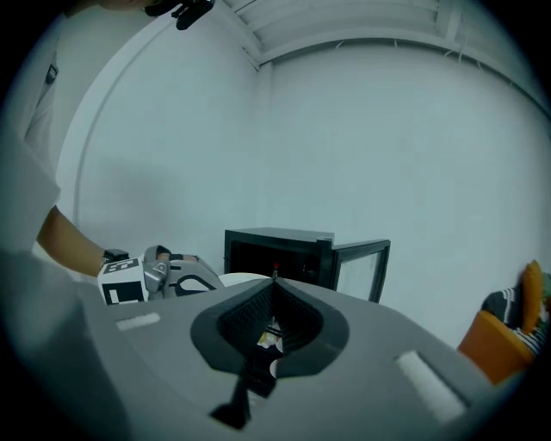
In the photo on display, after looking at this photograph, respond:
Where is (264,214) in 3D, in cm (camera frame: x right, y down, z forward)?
(-7.6, -2.8, 85.6)

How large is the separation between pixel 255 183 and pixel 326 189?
0.478m

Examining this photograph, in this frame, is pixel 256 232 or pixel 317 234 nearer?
pixel 256 232

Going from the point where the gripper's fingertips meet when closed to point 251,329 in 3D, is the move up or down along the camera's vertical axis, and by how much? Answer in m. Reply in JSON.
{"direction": "down", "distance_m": 0.026}

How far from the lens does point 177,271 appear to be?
16.4 centimetres

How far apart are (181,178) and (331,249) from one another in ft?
2.231

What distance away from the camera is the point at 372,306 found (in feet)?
0.193

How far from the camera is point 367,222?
58.8cm

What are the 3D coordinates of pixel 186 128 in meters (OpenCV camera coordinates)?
(-0.456, -0.455, 0.505)

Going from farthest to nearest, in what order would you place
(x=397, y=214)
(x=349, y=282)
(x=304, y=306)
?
(x=397, y=214) → (x=349, y=282) → (x=304, y=306)

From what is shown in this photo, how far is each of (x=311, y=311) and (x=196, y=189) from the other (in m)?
0.722

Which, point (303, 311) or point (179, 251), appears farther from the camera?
point (179, 251)

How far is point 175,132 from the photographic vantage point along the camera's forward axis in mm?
461

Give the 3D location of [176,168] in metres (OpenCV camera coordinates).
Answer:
(-0.466, -0.234, 0.502)

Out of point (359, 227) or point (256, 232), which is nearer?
point (256, 232)

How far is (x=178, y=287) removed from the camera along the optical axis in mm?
163

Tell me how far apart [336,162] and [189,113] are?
84.6cm

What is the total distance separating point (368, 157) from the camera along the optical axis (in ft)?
1.892

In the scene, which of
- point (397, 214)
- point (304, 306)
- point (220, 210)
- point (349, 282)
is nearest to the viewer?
point (304, 306)

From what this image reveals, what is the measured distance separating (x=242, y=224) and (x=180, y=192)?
0.458 meters

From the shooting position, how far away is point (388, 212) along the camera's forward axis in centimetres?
53.4

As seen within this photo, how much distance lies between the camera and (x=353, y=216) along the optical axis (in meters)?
0.622

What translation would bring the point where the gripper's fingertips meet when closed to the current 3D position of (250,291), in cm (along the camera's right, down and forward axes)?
(-1.1, -0.1, -2.3)

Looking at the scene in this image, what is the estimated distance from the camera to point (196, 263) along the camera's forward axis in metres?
0.185

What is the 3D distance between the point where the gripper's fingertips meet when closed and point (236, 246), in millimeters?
408

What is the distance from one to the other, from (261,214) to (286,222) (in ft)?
0.606

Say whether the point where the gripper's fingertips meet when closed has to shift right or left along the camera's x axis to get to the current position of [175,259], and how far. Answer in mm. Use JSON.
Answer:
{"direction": "left", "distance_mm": 150}
